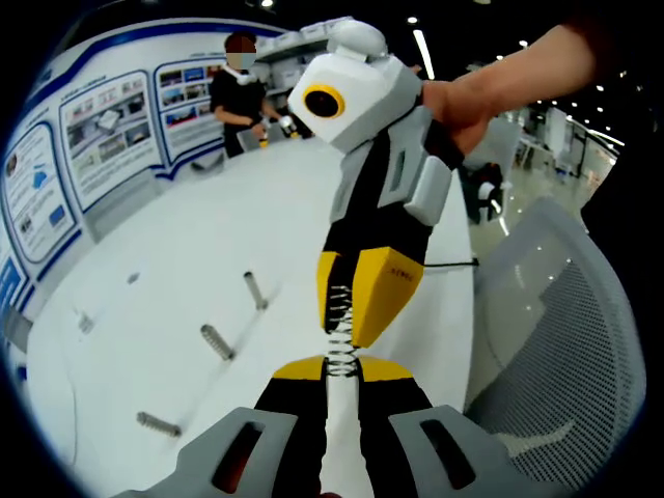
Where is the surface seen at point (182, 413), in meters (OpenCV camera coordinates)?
(-0.169, 0.175, 0.148)

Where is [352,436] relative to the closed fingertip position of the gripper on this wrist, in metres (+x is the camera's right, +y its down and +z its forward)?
(0.011, 0.102, 0.030)

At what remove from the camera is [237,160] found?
1.030 meters

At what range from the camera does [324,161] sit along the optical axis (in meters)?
0.790

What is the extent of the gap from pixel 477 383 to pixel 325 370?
19.3 cm

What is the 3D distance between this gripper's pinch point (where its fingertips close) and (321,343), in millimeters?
120

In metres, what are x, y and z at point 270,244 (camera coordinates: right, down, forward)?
(-0.116, -0.018, 0.379)

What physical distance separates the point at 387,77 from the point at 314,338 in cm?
24.5

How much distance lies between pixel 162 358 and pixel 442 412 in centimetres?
31.5

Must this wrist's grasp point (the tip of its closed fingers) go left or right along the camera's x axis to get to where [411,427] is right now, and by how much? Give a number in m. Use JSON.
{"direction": "right", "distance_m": 0.018}

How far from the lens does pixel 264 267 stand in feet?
1.091

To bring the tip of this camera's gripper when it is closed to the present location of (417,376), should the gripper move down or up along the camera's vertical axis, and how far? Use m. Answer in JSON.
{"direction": "down", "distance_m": 0.064}

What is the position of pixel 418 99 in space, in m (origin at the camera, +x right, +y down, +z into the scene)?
(0.052, -0.097, 0.106)

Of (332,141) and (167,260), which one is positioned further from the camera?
(167,260)

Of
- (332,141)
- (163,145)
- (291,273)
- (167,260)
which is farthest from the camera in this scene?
(163,145)

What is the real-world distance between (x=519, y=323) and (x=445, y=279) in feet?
0.416

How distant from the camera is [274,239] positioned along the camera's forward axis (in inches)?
15.43

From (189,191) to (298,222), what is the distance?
2.039 ft

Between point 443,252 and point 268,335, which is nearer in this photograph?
point 268,335

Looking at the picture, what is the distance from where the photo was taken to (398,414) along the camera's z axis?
53mm

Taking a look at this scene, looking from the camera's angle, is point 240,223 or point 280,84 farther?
point 280,84

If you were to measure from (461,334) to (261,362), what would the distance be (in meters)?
0.227

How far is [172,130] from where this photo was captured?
4.786 feet

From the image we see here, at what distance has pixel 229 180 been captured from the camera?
0.743m

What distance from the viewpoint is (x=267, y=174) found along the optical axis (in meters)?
0.717

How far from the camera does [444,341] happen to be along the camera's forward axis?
21.2 cm

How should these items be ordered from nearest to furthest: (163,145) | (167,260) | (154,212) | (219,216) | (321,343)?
(321,343) → (167,260) → (219,216) → (154,212) → (163,145)
